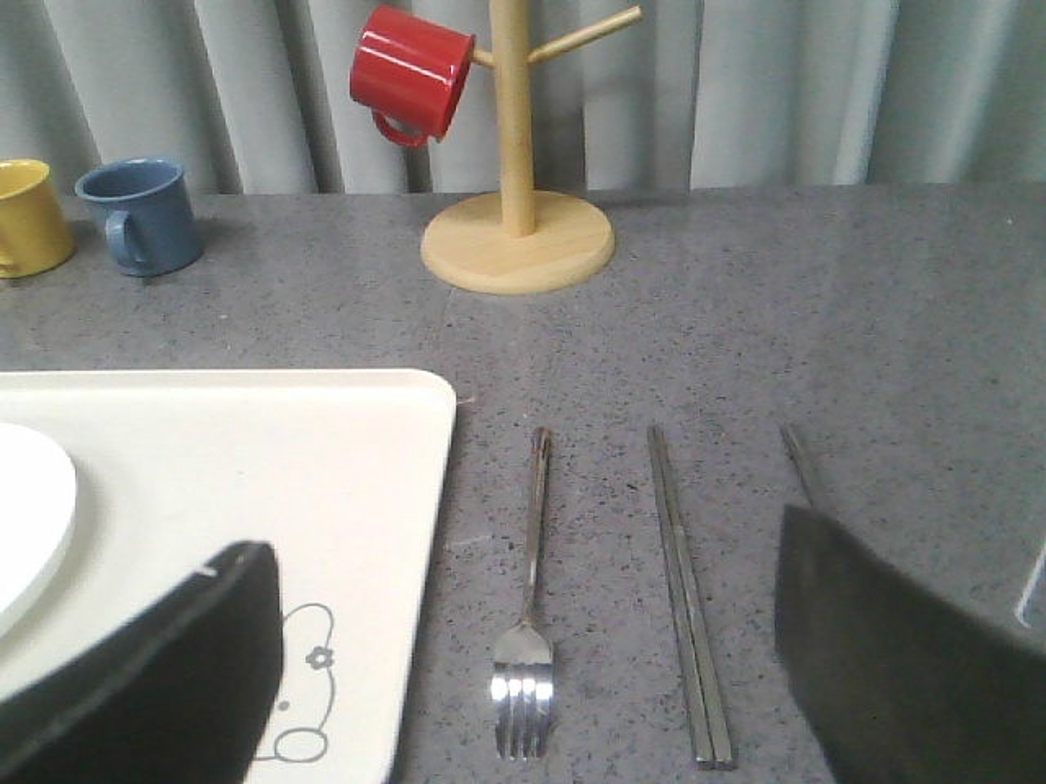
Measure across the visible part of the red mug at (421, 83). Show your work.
True size ≈ 7.0 cm
Opposite edges: (355, 60), (458, 97)
Size in the image = √((458 − 355)² + (97 − 60)²) = 109 px
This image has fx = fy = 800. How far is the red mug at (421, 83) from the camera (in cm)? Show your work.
Distance = focal length × true size ÷ size in the image = 800 × 7.0 ÷ 109 = 51.4 cm
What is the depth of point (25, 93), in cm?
70.7
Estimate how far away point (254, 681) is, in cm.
10.4
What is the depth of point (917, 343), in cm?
49.7
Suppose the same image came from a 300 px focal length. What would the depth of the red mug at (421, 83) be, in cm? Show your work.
Distance = focal length × true size ÷ size in the image = 300 × 7.0 ÷ 109 = 19.3 cm
